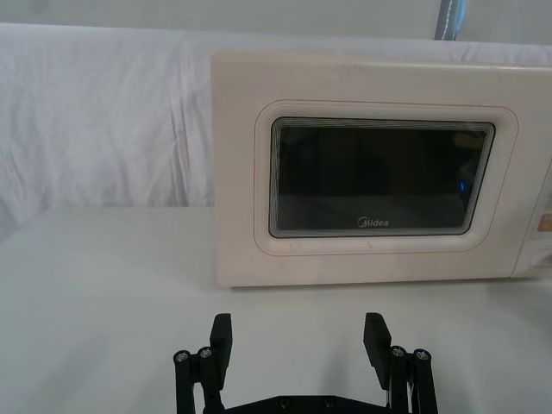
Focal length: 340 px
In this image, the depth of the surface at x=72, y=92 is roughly 23.8 inches.
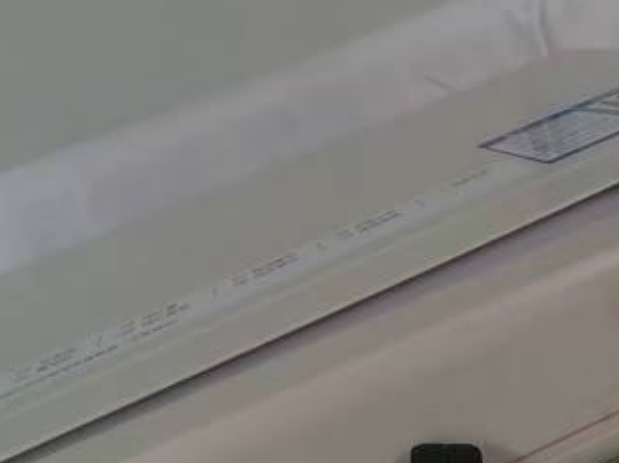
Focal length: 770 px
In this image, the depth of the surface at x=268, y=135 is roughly 20.3 inches.
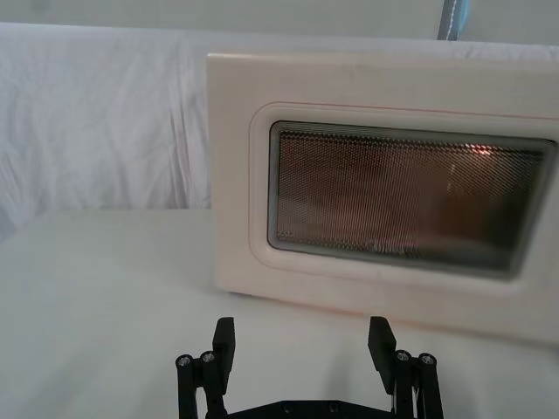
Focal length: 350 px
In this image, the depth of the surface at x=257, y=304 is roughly 15.1 inches.
